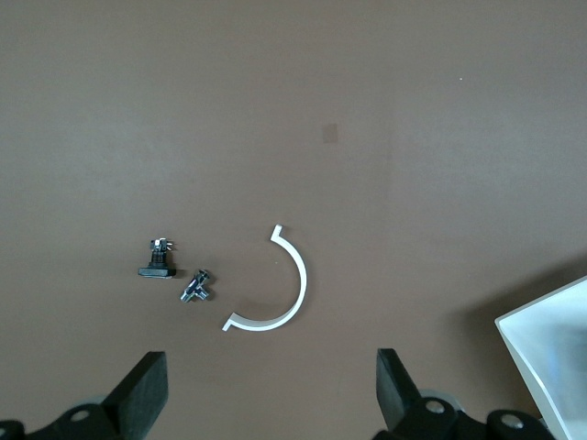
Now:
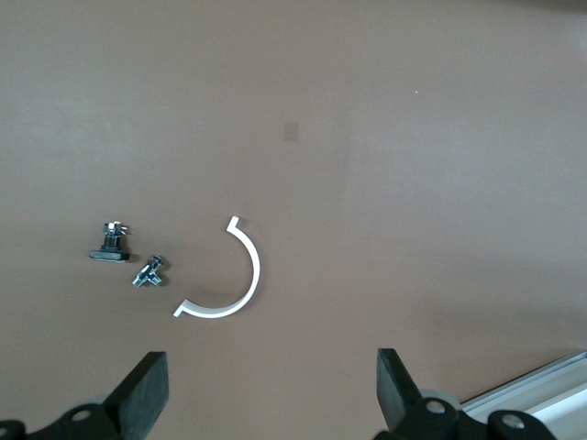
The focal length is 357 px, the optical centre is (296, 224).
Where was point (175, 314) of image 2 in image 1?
[224, 329]
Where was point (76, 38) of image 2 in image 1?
[116, 63]
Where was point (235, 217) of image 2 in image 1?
[278, 226]
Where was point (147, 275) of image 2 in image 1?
[194, 290]
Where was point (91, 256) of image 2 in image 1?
[140, 273]
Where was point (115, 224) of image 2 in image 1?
[160, 240]
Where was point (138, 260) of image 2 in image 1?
[184, 275]
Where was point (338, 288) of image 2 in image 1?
[391, 294]
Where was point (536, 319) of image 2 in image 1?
out of view
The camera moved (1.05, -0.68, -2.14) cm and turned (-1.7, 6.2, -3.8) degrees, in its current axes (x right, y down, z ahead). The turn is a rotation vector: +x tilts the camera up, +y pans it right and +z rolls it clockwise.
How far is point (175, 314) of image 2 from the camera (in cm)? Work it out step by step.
Match in image 1: (224, 329)
Lens distortion: small
With the camera's turn undone = (224, 329) rotated by (1.7, -6.2, 3.8) degrees = (177, 314)
Shift in x = 177 - 175 = 2 px, too small to triangulate
Estimated depth ≈ 60.6 cm
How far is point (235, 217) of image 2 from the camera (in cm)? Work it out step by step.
Match in image 1: (278, 226)
Lens distortion: small
With the camera's turn undone = (278, 226) rotated by (1.7, -6.2, 3.8) degrees = (239, 213)
Shift in x = 239 - 235 = 4 px, too small to triangulate
Estimated depth ≈ 58.9 cm
